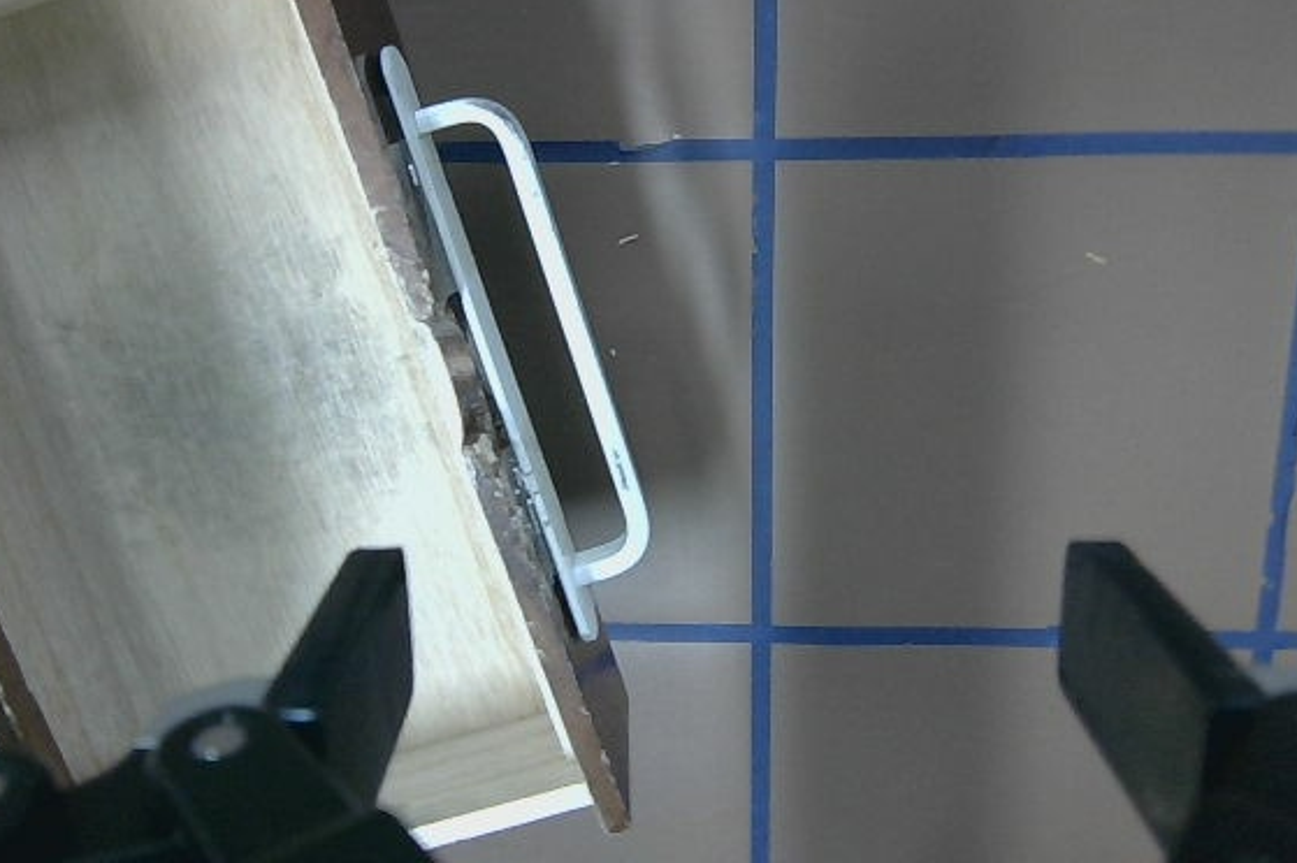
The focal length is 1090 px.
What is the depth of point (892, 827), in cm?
54.9
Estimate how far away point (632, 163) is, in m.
0.477
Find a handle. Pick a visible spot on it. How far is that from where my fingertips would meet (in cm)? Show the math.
Where the fingertips would meet: at (734, 566), depth ~ 15.9 cm
Handle: at (583, 567), depth ~ 36.3 cm
Forward = object depth - fingertip depth = 36.3 - 15.9 = 20.4 cm
Right of the fingertips ~ -3.6 cm
Down from the fingertips ~ 5.0 cm
Total distance = sqrt(forward**2 + right**2 + down**2) = sqrt(20.4**2 + (-3.6)**2 + 5.0**2) = 21.3 cm
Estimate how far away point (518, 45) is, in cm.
46.8
